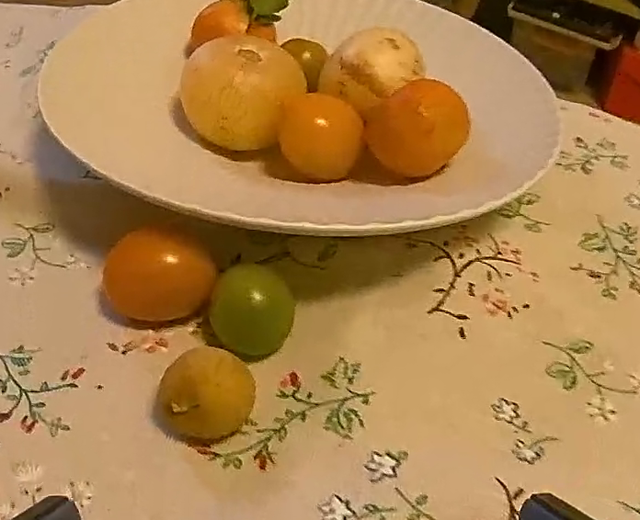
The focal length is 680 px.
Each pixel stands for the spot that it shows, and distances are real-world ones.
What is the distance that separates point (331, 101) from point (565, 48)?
0.942 metres

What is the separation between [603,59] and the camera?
106.9 centimetres

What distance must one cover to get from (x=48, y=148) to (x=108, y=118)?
0.124 ft

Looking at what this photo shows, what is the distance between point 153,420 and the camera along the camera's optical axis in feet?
0.619

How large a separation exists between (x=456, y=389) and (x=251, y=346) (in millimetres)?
63

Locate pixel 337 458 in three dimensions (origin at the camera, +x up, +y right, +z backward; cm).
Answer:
(-5.3, 0.5, -17.8)

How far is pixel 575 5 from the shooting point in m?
1.013

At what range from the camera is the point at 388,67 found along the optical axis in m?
0.262

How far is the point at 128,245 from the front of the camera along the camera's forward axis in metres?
0.209

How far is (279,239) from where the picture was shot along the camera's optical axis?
24.3 cm

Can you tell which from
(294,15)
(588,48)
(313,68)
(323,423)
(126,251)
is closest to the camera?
(323,423)

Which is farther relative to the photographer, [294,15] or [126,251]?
[294,15]

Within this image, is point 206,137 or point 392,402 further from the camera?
point 206,137

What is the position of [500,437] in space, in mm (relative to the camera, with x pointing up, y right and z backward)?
(-51, 53, -189)

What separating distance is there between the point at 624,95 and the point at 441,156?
953 mm

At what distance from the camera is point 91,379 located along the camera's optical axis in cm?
19.7

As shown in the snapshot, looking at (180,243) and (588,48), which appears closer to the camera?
(180,243)

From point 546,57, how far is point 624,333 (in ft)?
3.180

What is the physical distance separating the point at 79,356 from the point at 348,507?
9.7 cm

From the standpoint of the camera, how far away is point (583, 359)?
0.215 metres

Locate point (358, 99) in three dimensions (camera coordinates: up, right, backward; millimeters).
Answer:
(63, 15, -263)

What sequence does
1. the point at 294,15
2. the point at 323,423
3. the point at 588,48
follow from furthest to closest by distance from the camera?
the point at 588,48
the point at 294,15
the point at 323,423

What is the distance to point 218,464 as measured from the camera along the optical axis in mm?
179
